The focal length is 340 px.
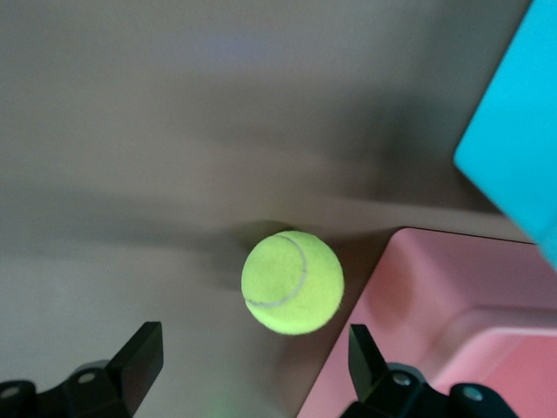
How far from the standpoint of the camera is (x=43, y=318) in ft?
0.798

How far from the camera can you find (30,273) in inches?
8.69

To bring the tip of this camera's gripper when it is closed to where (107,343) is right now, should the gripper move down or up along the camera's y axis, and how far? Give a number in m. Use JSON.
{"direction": "down", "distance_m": 0.047}

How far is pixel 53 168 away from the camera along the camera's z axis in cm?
18.6

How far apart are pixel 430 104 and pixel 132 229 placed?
20.2cm

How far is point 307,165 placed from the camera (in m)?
0.212

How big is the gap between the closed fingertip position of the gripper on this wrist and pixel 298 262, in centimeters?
5.1

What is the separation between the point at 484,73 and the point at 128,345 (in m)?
0.234

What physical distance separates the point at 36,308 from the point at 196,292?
0.367 ft

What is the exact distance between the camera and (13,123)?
6.72 inches

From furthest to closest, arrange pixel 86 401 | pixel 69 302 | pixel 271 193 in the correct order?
pixel 69 302 > pixel 271 193 > pixel 86 401

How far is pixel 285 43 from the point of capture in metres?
0.172

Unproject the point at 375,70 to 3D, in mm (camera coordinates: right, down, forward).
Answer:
(53, -78, 187)

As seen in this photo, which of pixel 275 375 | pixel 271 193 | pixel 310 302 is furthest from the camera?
pixel 275 375

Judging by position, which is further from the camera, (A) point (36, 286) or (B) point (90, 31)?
(A) point (36, 286)

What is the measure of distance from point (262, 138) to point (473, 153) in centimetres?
12.9

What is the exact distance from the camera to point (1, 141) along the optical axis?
0.573 feet

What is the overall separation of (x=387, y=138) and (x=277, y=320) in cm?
13.0

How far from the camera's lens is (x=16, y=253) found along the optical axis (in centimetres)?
21.1

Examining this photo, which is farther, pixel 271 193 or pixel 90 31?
pixel 271 193

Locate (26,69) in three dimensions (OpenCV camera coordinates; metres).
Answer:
(-0.121, -0.067, 0.159)

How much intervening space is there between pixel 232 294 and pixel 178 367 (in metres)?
0.100

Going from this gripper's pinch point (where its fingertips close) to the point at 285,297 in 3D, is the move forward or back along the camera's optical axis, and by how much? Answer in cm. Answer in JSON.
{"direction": "forward", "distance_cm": 3.0}

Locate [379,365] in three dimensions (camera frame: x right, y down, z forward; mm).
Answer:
(34, 54, 116)

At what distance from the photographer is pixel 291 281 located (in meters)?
0.196

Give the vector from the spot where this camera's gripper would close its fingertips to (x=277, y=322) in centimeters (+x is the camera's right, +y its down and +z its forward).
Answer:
(0.9, 0.5, 3.1)

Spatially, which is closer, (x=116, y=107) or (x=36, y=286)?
(x=116, y=107)
